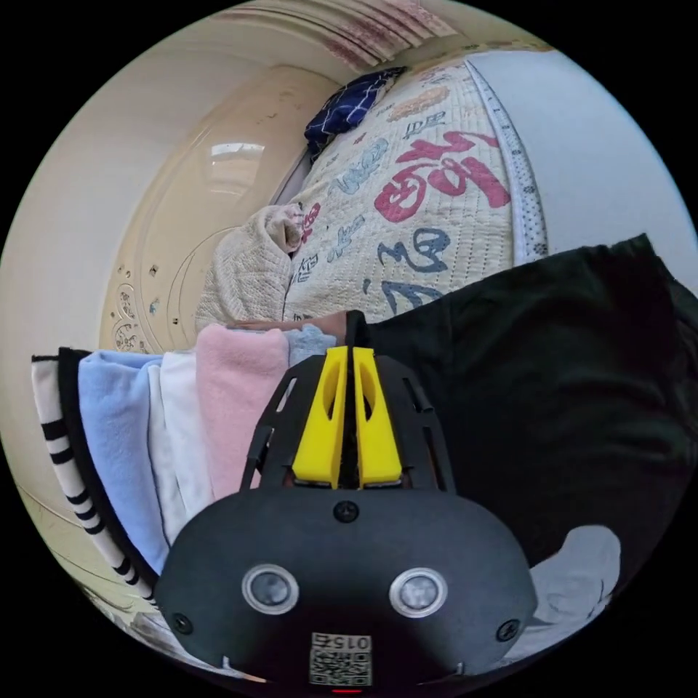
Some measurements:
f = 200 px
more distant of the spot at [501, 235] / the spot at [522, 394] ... the spot at [501, 235]
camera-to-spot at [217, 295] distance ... 64.4 cm
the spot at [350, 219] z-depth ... 42.3 cm
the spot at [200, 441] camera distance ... 22.0 cm
